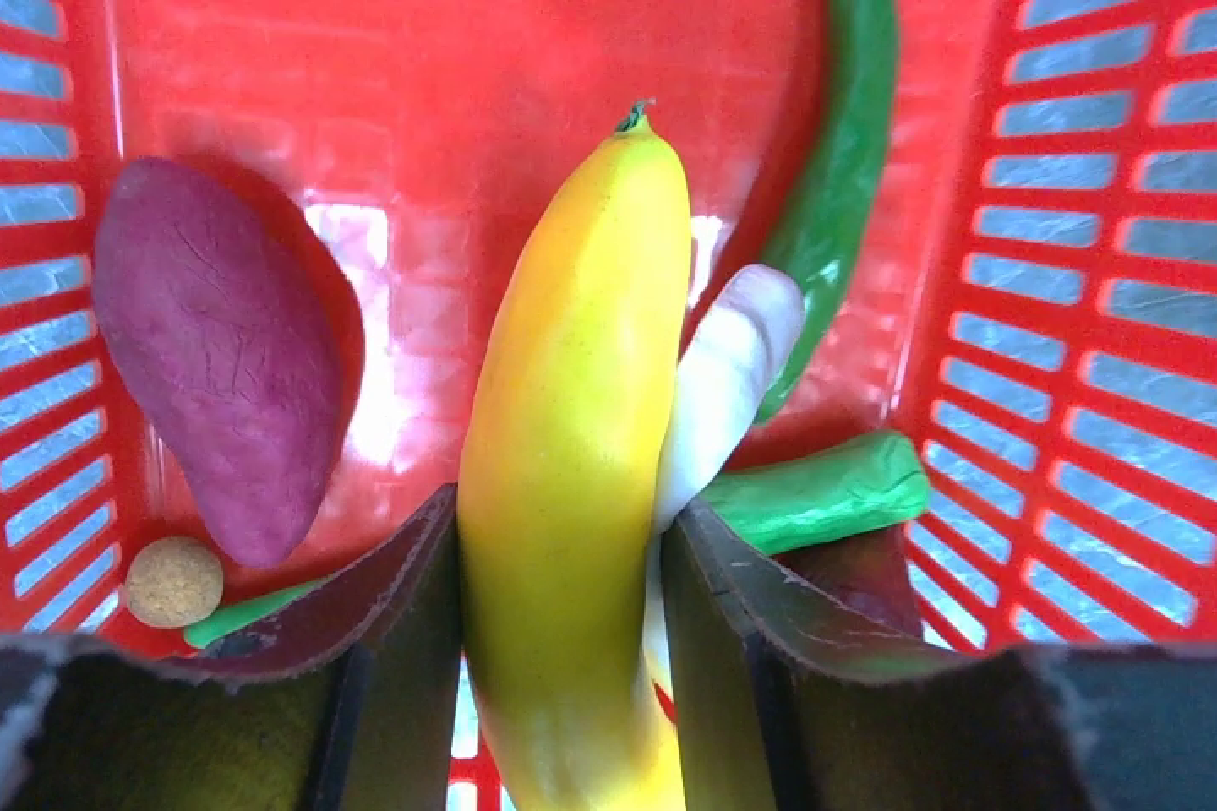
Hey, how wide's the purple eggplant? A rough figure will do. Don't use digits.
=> Fifty-four millimetres
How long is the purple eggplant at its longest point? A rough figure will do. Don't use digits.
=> One hundred one millimetres
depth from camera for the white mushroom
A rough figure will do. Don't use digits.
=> One hundred thirty-one millimetres
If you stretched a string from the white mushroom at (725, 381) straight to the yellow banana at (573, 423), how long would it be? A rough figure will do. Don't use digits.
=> Thirty-two millimetres
